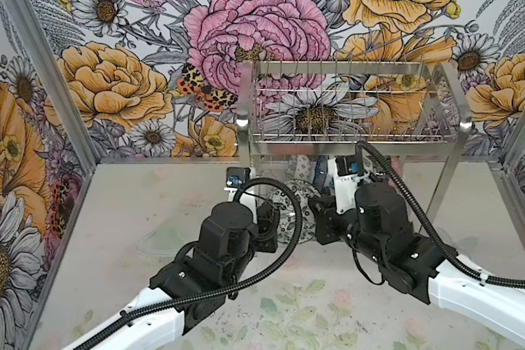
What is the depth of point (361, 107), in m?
1.14
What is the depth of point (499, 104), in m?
1.15
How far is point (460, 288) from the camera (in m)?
0.54
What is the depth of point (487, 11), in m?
0.95
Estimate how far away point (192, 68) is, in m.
1.04
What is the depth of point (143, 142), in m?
1.22
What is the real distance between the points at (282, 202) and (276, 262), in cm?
25.9
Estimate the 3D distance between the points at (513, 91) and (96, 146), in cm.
111.8
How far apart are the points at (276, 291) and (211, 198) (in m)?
0.32
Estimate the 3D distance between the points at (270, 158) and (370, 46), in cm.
37.5
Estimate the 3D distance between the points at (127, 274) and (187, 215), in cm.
20.3
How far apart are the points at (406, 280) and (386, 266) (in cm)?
3.4
